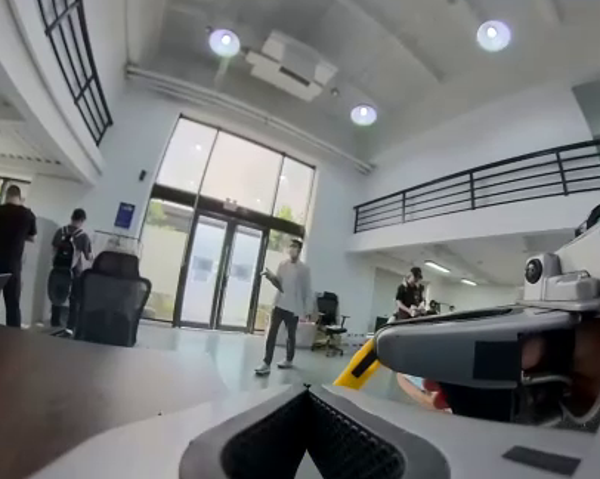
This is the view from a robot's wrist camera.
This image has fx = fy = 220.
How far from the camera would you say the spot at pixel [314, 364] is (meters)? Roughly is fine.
Maybe 3.03 meters.

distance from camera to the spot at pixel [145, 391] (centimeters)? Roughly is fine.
It's roughly 43 centimeters from the lens.

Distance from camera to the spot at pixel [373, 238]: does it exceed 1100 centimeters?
nope

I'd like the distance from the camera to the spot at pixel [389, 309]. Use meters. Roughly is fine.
Close to 5.73 meters.

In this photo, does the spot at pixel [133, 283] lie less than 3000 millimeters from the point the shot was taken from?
yep

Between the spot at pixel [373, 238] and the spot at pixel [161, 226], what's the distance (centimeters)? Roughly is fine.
Straight line: 421 centimeters.

